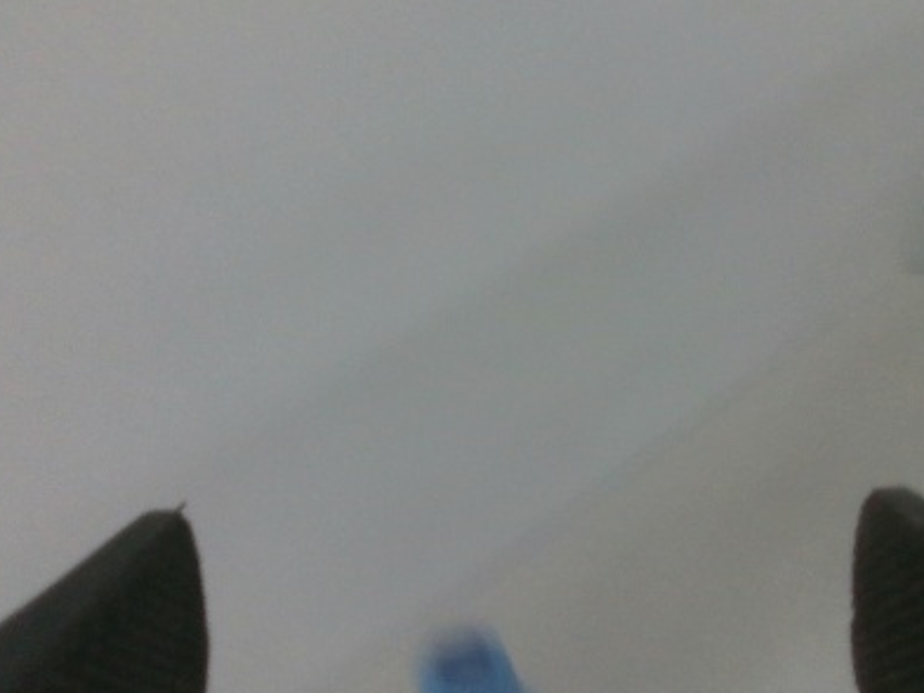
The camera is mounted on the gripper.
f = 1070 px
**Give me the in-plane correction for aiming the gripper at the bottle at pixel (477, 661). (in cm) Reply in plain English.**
The move is 1.0 cm to the left and 16.9 cm down.

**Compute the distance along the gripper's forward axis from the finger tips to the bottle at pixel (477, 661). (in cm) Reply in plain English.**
Looks like 19.4 cm.

